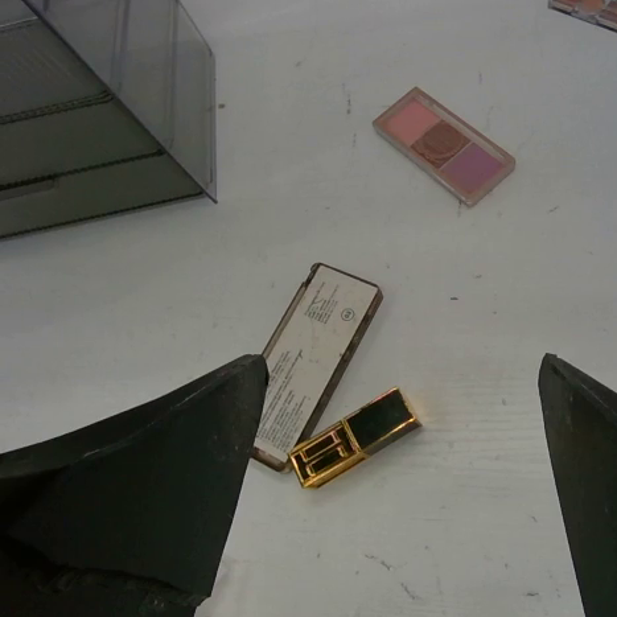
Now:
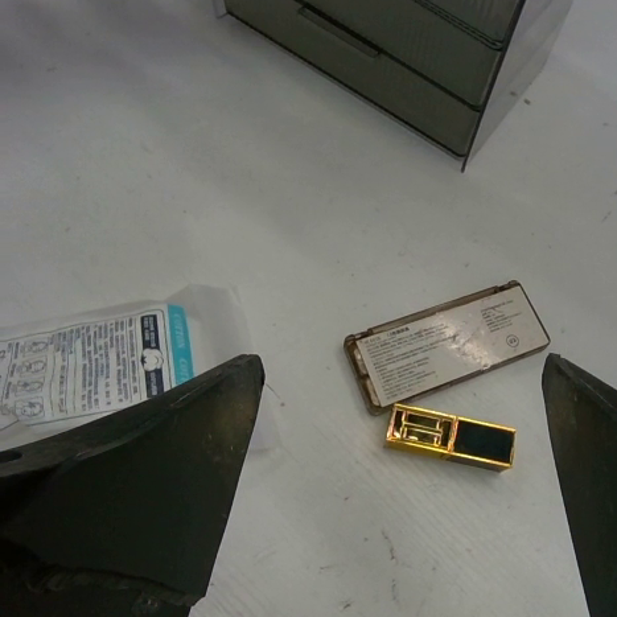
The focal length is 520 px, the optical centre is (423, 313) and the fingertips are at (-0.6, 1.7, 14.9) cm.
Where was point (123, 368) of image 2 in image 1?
out of view
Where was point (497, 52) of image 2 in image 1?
[114, 100]
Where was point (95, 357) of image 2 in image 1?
out of view
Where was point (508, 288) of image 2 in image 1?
[313, 275]
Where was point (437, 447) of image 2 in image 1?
[348, 456]
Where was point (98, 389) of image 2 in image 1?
out of view
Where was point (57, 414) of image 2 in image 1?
out of view
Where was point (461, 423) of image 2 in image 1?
[350, 420]
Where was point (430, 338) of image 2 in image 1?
[282, 373]
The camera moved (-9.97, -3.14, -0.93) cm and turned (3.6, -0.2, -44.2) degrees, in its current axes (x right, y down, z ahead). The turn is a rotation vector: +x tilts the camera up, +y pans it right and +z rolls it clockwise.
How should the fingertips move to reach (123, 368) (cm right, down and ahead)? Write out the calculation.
In image 1: out of view, so can't triangulate
Estimated depth ≈ 25.8 cm
Right of the camera = (x - centre x) · depth / focal length = (123 - 423) · 25.8 / 520 = -14.9 cm
Down from the camera = (y - centre y) · depth / focal length = (368 - 313) · 25.8 / 520 = 2.7 cm
From the fingertips = (right, down, depth) - fingertips = (-14.9, 2.7, 25.8) - (-0.6, 1.7, 14.9) = (-14.3, 1.0, 10.9) cm
Between the fingers? no
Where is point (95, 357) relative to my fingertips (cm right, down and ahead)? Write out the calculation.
In image 1: out of view, so can't triangulate
Estimated depth ≈ 25.9 cm
Right of the camera ≈ -16.5 cm
Down from the camera ≈ 2.2 cm
From the fingertips = (right, down, depth) - fingertips = (-16.5, 2.2, 25.9) - (-0.6, 1.7, 14.9) = (-15.9, 0.5, 11.0) cm
Between the fingers? no
